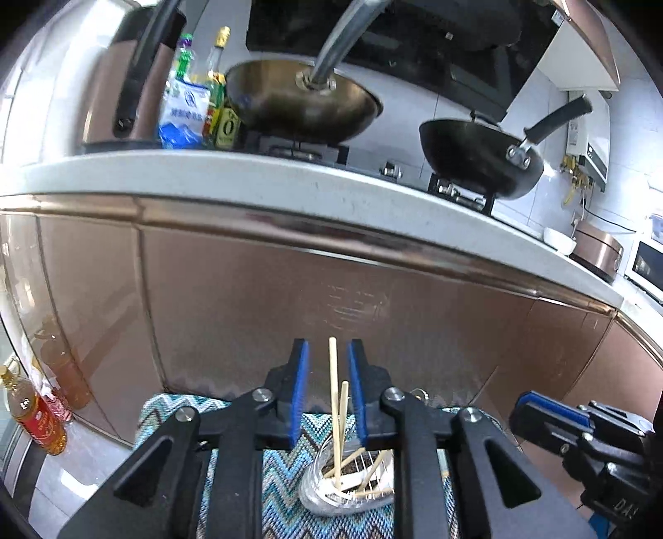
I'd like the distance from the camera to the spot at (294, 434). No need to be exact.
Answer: Looks like 67 mm.
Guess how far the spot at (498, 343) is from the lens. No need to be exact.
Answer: It's about 337 mm away.
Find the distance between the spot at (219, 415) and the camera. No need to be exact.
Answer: Looks like 66 mm.
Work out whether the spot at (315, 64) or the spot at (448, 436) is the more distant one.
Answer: That's the spot at (315, 64).
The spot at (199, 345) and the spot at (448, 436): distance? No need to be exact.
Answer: 310 mm or so.
